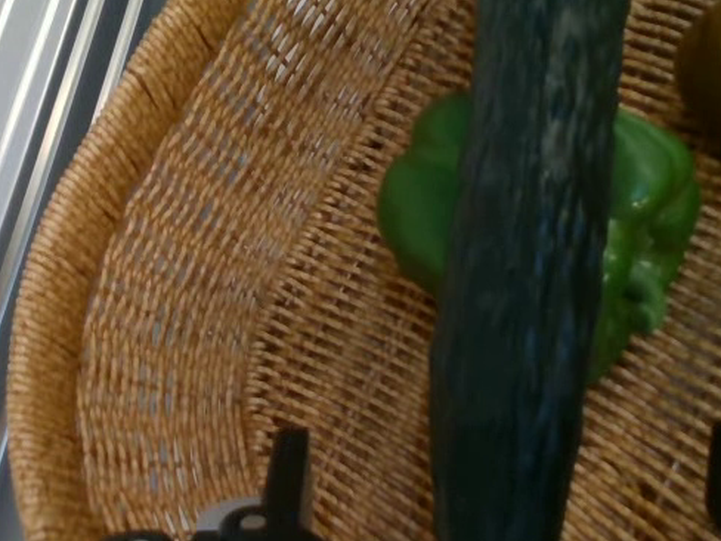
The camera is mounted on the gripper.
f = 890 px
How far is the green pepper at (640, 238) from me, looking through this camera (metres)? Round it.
0.23 metres
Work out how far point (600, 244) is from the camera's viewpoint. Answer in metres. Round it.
0.20 metres
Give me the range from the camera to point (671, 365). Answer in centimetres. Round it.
26 centimetres
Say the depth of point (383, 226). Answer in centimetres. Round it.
26 centimetres
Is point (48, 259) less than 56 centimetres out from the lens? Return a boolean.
true
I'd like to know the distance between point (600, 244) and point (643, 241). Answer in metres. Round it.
0.04 metres
